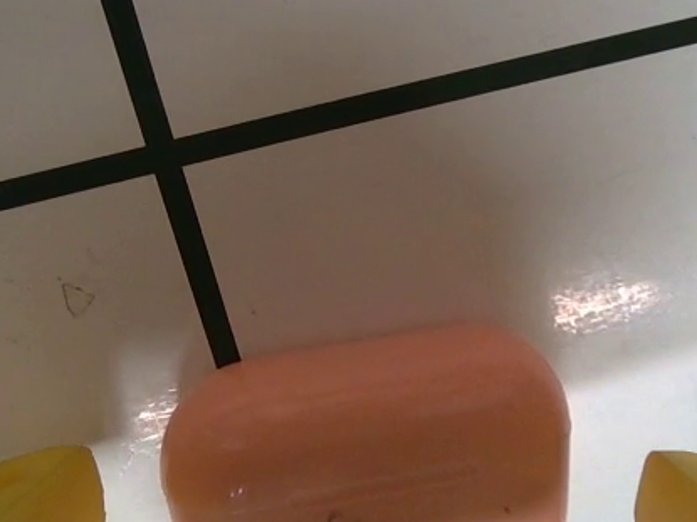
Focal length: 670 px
Please tell me the depth of the closed pink charging case at (366, 480) as seen from the camera.
A. 91 mm
B. 368 mm
C. 738 mm
D. 183 mm
A
Is it the point at (660, 244) or the point at (31, 22) that's closer to the camera?
A. the point at (660, 244)
B. the point at (31, 22)
B
The point at (286, 123) is how far from the camera?
A. 52 mm
B. 94 mm
B
